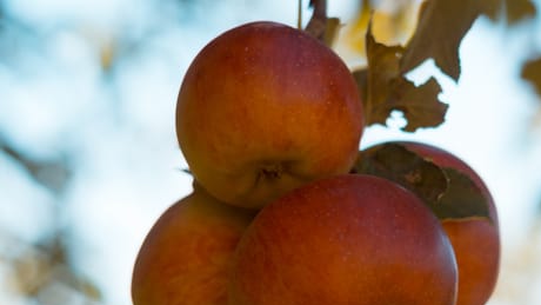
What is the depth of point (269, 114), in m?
0.719
